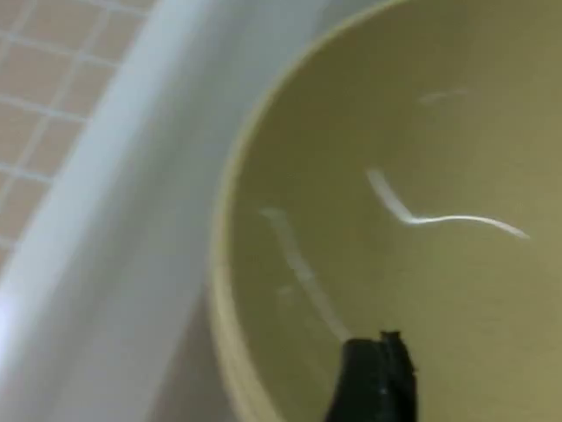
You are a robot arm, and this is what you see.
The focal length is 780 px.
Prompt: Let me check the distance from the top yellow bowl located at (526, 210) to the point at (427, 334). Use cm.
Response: ~7.1 cm

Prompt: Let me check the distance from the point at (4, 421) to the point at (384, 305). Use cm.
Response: ~15.0 cm

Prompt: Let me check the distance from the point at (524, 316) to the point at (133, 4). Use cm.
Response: ~30.4 cm

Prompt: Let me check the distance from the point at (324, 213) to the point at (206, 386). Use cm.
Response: ~12.5 cm

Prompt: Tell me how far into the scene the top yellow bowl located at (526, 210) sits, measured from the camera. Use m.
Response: ~0.338 m

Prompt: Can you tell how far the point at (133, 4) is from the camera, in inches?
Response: ~19.1 in

